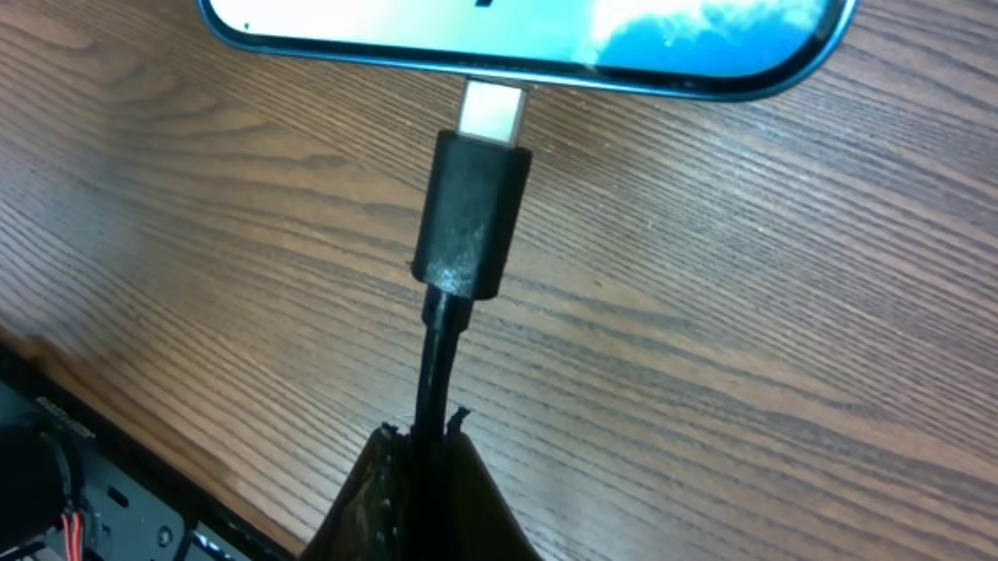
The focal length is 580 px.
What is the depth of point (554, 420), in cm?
26.1
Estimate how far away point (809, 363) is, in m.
0.230
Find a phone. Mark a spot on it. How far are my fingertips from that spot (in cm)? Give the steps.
Where the fingertips would meet: at (434, 459), depth ~ 9.5 cm
Phone: at (698, 15), depth ~ 5.6 cm
Ahead = object depth - fingertip depth = 5.6 - 9.5 = -3.9 cm
Right of the fingertips ~ 2.6 cm
Down from the fingertips ~ -5.8 cm
Distance = sqrt(ahead**2 + right**2 + down**2) = sqrt((-3.9)**2 + 2.6**2 + (-5.8)**2) = 7.5 cm
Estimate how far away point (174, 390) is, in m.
0.326
